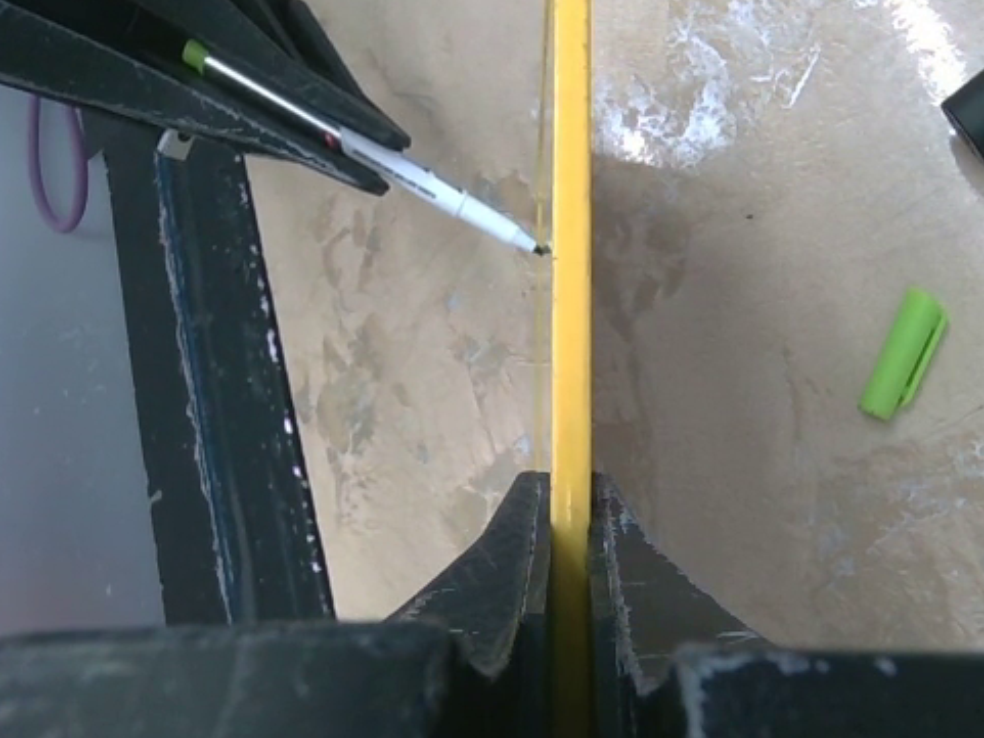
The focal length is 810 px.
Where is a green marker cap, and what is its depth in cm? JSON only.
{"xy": [919, 326], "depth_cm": 25.0}
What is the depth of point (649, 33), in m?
0.321
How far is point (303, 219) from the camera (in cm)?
41.3
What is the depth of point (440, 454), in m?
0.351
